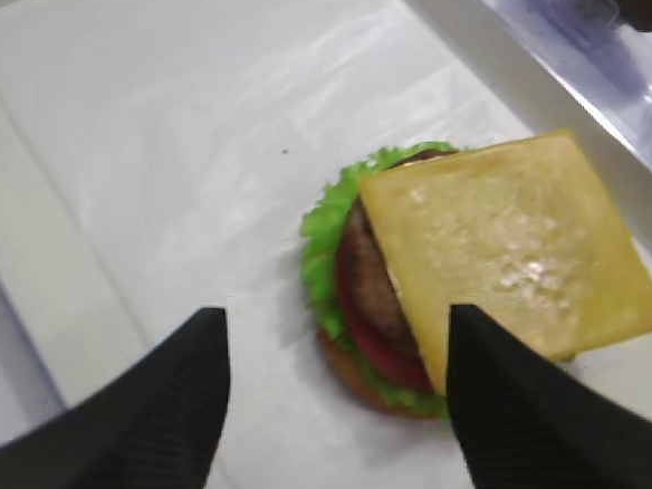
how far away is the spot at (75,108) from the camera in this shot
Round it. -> 26 cm.
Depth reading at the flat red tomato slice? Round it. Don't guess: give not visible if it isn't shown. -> 20 cm.
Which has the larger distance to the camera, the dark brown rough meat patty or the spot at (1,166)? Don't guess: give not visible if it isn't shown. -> The spot at (1,166).
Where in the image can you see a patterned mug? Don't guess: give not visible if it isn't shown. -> not visible
